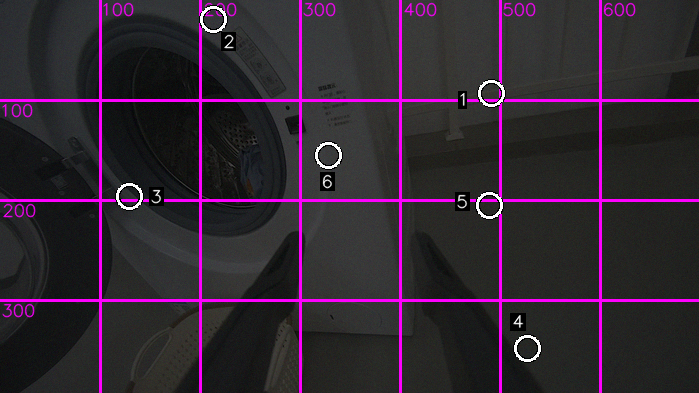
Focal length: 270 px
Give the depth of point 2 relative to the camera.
Roughly 275 millimetres.
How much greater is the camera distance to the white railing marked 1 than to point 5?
Roughly 186 millimetres.
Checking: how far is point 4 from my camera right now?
Roughly 443 millimetres.
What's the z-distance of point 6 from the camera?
Roughly 320 millimetres.
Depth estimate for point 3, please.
Roughly 454 millimetres.
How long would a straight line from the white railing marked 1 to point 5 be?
Roughly 471 millimetres.
